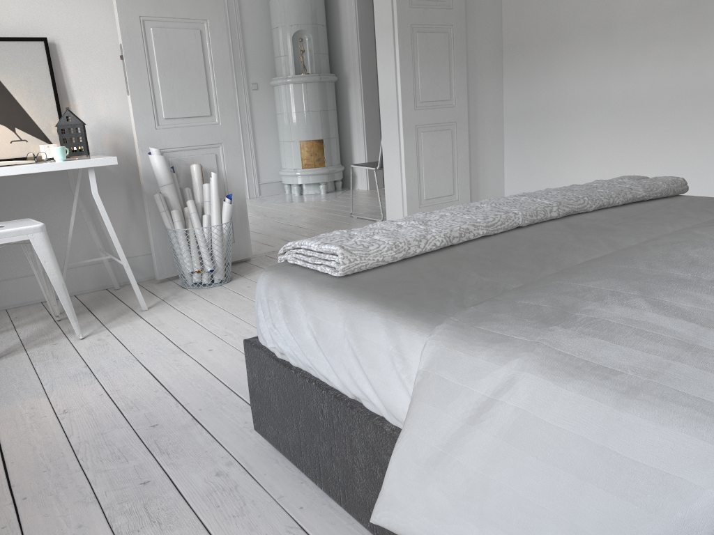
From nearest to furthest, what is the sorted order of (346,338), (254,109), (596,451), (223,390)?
1. (596,451)
2. (346,338)
3. (223,390)
4. (254,109)

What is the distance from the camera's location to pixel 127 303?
10.8ft

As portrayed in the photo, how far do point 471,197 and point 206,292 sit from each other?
2632 mm

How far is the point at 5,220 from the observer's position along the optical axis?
10.8 feet

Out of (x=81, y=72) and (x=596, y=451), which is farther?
(x=81, y=72)

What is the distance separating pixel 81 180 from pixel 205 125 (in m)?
0.77

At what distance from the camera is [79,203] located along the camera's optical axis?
340 centimetres

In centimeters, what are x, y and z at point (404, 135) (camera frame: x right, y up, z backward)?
(36, 97, -460)

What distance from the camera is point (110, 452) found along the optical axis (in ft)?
5.83

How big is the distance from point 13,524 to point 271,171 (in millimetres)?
6211

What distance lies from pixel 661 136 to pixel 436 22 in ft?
5.87

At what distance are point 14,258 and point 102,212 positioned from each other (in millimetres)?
776

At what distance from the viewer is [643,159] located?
4.29 m

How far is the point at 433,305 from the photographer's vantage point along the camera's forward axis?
3.82 ft

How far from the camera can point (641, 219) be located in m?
1.69

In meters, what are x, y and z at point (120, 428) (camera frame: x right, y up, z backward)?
(-0.73, -0.51, -1.91)

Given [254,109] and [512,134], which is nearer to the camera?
[512,134]

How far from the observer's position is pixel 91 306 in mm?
3286

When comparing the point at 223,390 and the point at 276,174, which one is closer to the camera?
the point at 223,390

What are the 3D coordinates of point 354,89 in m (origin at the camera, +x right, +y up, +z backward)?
(-0.03, 2.02, -7.10)

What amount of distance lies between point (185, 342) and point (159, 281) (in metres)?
1.19

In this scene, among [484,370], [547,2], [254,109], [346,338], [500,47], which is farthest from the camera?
[254,109]

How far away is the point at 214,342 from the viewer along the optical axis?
2.61 meters
